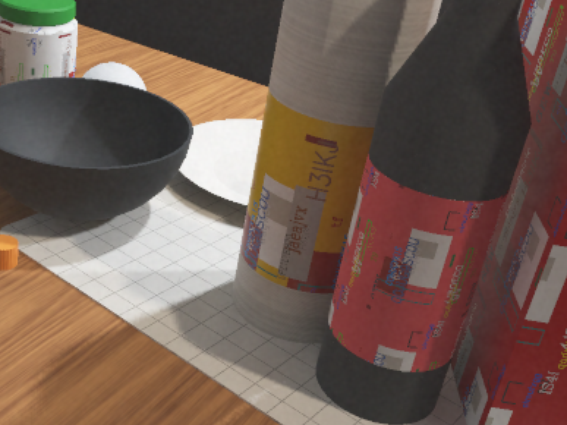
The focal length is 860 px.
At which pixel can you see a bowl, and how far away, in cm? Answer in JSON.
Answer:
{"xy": [79, 138], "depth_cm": 72.4}

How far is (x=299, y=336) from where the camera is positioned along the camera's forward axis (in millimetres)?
563

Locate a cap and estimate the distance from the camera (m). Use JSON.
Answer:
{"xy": [3, 252], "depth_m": 0.570}

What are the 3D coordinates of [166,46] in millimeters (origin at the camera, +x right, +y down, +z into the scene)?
(-169, -240, 1226)

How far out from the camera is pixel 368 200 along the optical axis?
18.45 inches

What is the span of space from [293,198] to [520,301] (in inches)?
5.50

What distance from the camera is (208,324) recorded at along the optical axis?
1.852 feet

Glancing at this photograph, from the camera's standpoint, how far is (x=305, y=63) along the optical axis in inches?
19.11

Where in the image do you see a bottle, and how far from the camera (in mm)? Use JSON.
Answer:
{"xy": [334, 84], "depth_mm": 482}

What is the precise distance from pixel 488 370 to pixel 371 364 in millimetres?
67

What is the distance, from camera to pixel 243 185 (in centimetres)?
74.1

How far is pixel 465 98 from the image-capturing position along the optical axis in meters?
0.42

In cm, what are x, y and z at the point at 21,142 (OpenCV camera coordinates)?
(-21.7, -5.8, 69.4)

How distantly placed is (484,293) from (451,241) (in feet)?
0.30

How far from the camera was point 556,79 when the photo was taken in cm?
47.1

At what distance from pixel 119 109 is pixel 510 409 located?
40.6 cm

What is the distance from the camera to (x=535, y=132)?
0.49 metres
